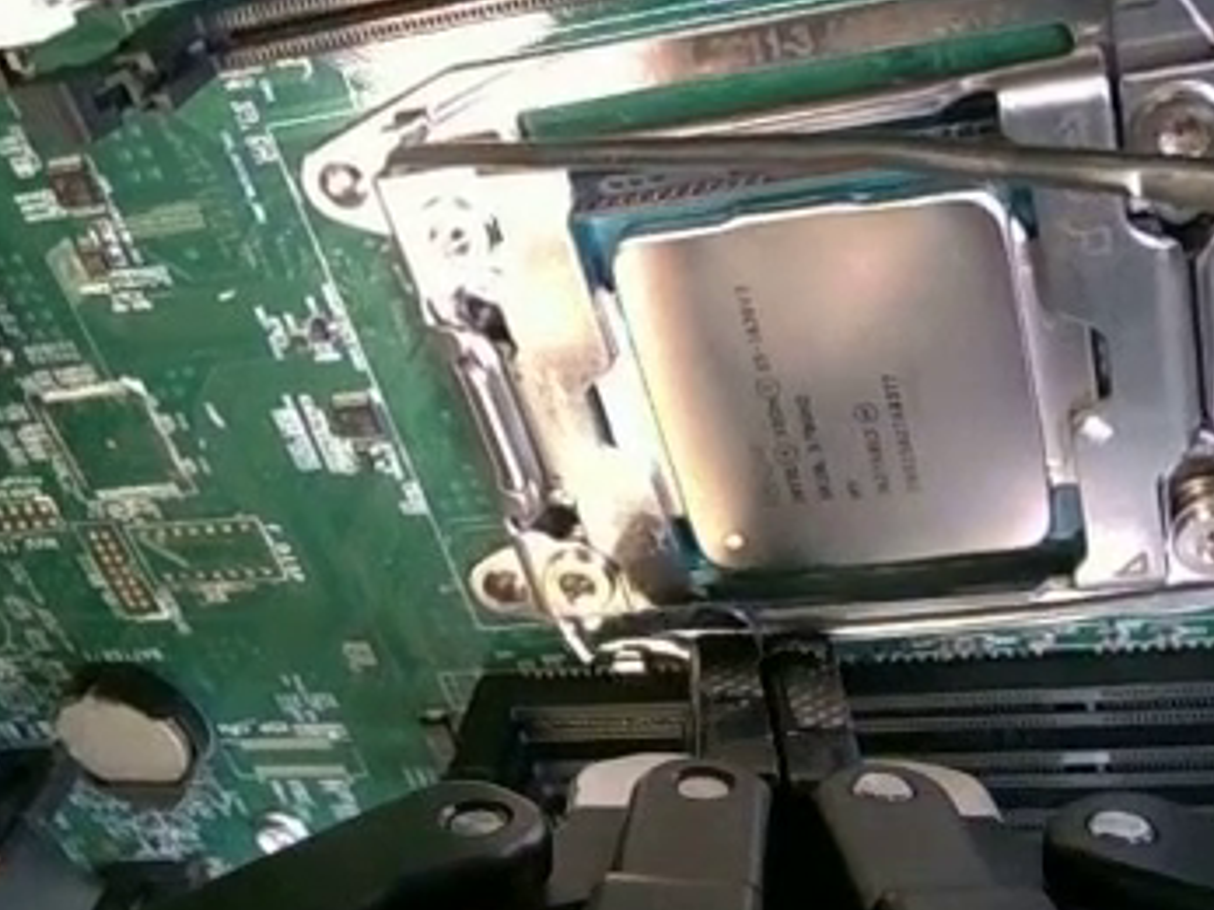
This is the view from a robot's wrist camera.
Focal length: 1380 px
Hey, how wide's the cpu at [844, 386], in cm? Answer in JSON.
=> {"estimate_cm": 4.2}
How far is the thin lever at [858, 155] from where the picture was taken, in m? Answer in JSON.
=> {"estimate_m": 0.126}
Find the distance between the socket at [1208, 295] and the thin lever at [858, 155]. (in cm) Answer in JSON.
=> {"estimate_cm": 3.5}
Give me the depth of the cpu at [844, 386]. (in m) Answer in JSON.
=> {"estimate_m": 0.136}
